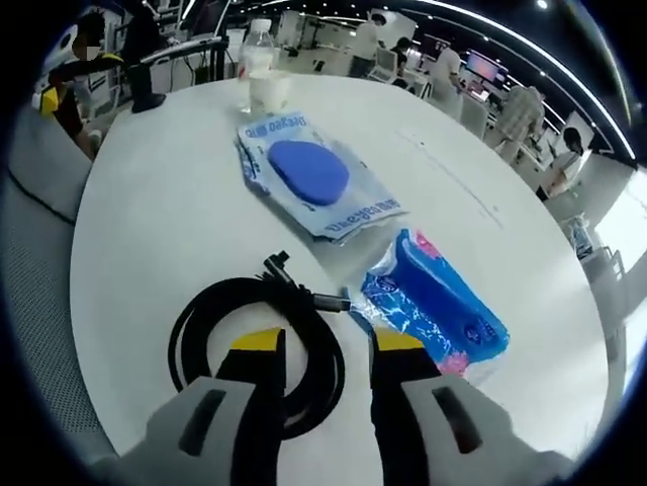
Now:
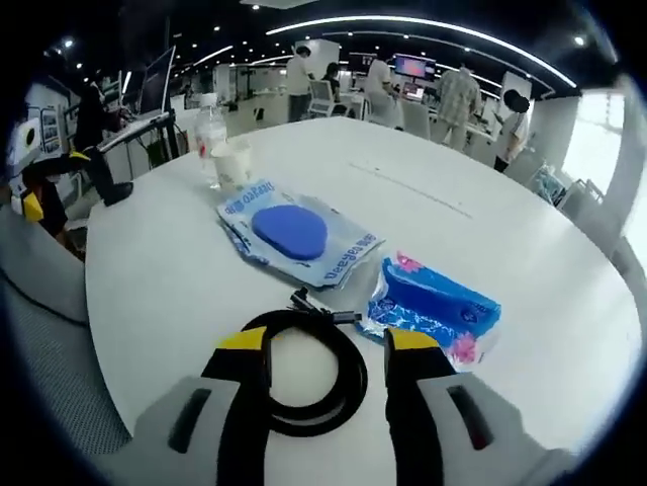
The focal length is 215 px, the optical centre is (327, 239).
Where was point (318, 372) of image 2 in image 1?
hidden
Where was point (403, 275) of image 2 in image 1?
[417, 257]
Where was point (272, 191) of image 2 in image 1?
[303, 127]
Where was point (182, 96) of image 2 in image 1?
[243, 31]
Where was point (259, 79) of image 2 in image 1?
[326, 34]
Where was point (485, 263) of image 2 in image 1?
[503, 282]
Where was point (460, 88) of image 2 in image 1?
[524, 105]
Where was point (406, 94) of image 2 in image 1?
[471, 92]
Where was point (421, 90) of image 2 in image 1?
[486, 93]
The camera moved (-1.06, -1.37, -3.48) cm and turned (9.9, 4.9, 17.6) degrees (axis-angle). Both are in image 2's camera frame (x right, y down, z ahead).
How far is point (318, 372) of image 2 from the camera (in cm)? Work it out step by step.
In image 1: hidden, so can't triangulate
Estimated depth ≈ 14.9 cm
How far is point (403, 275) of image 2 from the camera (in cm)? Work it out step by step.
In image 1: (417, 257)
Lens distortion: small
Corrected for the turn = (417, 257) rotated by (-9.9, -4.9, -17.6) degrees = (405, 268)
Shift in y = 268 − 275 = -7 px, too small to triangulate
Estimated depth ≈ 18.6 cm
